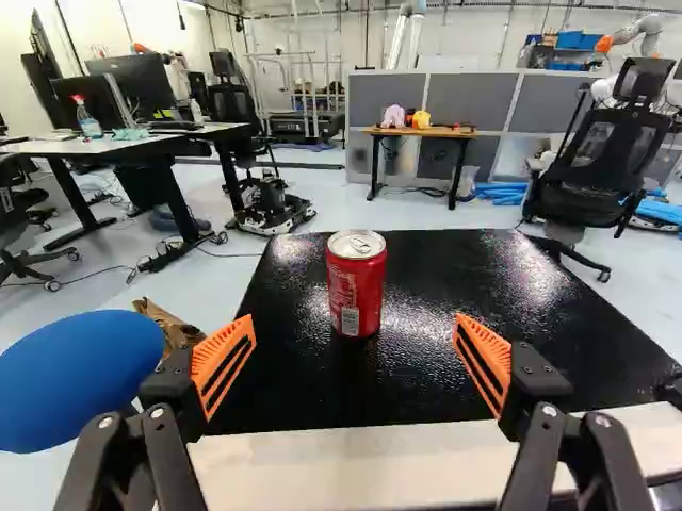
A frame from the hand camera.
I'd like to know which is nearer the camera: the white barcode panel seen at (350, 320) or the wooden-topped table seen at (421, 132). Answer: The white barcode panel sits closer.
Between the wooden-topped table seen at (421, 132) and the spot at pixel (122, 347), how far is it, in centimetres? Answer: Roughly 248.3 centimetres in a straight line.
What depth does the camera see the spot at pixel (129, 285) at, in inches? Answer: Looks like 64.5 inches.
